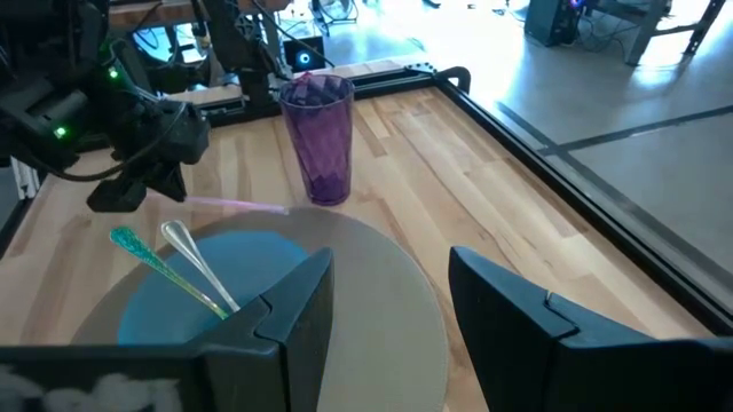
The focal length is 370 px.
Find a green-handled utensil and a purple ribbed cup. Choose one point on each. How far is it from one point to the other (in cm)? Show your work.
Green-handled utensil: at (123, 236), depth: about 35.3 cm
Purple ribbed cup: at (316, 96), depth: about 47.0 cm
Offset in the image plane: about 23.8 cm
Depth offset = 47.0 - 35.3 = 11.7 cm
Distance = sqrt(offset in the image plane^2 + depth offset^2) = sqrt(23.8^2 + 11.7^2) = 26.5 cm
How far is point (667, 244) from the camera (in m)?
1.52
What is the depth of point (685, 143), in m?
2.03
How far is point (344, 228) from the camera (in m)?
0.48
